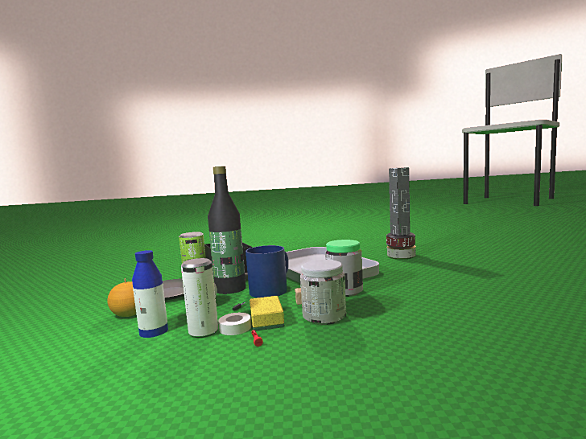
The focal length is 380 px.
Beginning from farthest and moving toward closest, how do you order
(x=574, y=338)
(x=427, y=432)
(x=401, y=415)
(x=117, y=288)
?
(x=117, y=288) > (x=574, y=338) > (x=401, y=415) > (x=427, y=432)

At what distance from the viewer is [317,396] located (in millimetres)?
475

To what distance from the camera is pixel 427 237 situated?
4.587 feet

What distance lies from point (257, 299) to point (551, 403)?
0.497 metres

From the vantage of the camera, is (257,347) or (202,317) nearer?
(257,347)

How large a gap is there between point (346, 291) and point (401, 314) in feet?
0.470

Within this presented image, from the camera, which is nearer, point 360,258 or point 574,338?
point 574,338

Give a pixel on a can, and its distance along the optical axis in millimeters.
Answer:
[402,252], 1105 millimeters

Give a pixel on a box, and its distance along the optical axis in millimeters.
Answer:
(399,201), 1097 millimeters

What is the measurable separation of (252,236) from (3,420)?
3.955 ft

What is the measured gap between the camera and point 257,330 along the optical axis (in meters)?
0.683

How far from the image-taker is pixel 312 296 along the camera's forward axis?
682 millimetres

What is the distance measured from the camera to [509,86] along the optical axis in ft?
7.851

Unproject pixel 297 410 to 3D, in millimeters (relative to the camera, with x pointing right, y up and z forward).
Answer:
(5, -230, 451)

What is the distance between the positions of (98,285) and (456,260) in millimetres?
999

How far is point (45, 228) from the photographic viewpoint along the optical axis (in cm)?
240.6

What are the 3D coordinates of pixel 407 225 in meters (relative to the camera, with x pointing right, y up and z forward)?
(0.340, -0.019, 1.115)

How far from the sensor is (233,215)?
88.7cm

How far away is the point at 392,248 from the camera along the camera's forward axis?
112.1 cm
